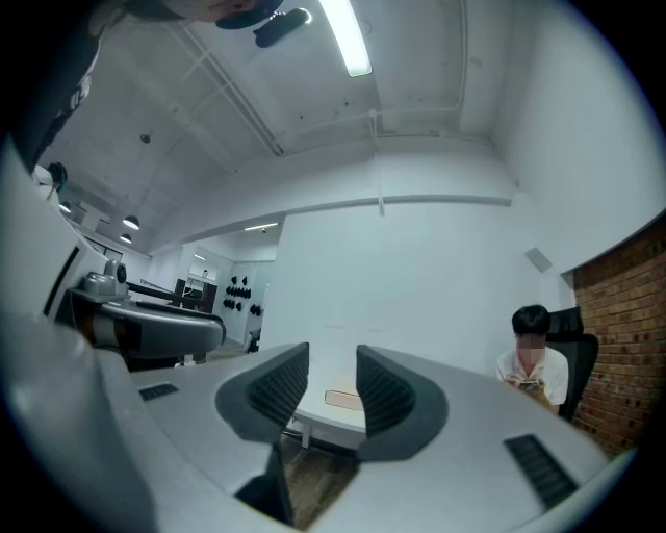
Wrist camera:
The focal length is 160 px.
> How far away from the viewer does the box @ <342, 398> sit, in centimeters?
51.2 cm
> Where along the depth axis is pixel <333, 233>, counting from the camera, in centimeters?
140.1 cm
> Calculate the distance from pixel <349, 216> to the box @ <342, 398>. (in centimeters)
134.9 cm
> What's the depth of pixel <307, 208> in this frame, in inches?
62.2 in
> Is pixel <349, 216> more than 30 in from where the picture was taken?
yes
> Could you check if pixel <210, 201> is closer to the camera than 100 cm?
no
